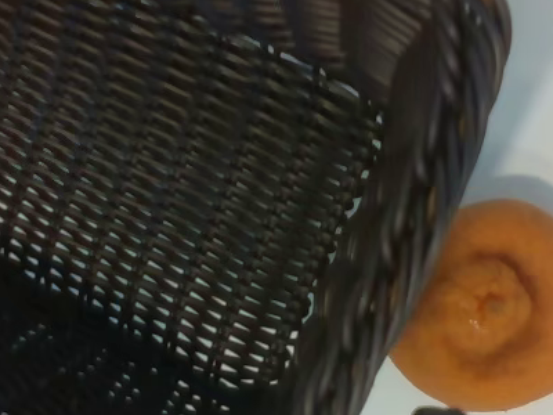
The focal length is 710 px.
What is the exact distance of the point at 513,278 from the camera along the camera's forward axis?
0.309 meters

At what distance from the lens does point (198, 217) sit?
1.173ft

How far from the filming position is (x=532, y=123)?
35.8 cm

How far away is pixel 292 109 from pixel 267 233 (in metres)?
0.065

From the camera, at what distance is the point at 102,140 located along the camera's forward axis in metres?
0.370

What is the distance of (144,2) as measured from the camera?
36.8cm

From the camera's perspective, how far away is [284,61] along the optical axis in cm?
35.5

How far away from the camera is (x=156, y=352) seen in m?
0.353

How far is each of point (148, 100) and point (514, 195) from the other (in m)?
0.193

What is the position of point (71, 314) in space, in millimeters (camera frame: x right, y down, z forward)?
(-104, 55, 360)

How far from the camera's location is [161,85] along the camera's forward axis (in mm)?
373

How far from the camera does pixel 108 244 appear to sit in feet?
1.195

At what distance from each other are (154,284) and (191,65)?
0.114 meters

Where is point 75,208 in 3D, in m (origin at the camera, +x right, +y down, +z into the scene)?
(-0.104, 0.000, 0.369)

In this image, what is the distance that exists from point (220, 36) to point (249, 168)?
0.230ft

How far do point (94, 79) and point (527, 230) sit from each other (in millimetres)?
229

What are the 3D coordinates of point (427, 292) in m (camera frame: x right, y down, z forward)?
(0.067, 0.038, 0.315)

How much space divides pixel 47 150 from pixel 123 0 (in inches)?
3.41
